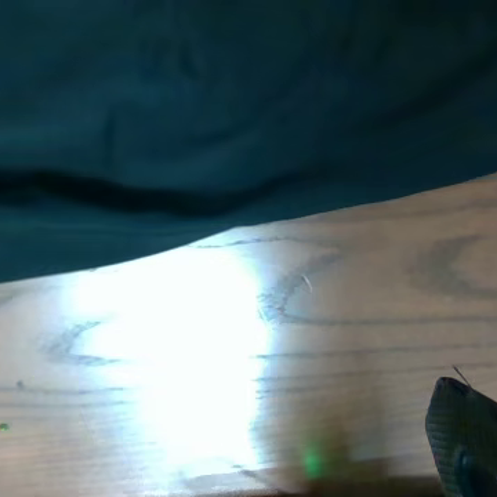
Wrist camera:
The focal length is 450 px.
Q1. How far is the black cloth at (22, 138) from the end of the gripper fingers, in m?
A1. 0.191 m

